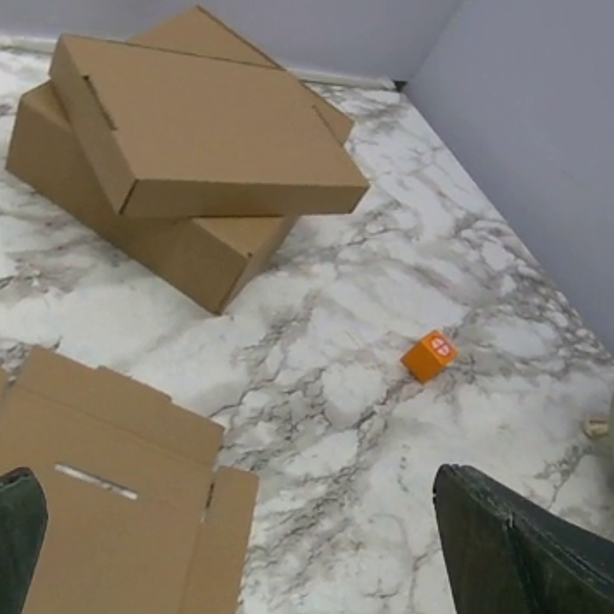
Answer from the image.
Was the camera aimed too far left to have the small orange cube at pixel (432, 352) centred?
(A) no
(B) yes
Answer: (B) yes
Where should a robot be, right or left of the small orange cube at pixel (432, 352), to push it away from the side edge of the picture it's nearest?
(A) left
(B) right
Answer: (B) right
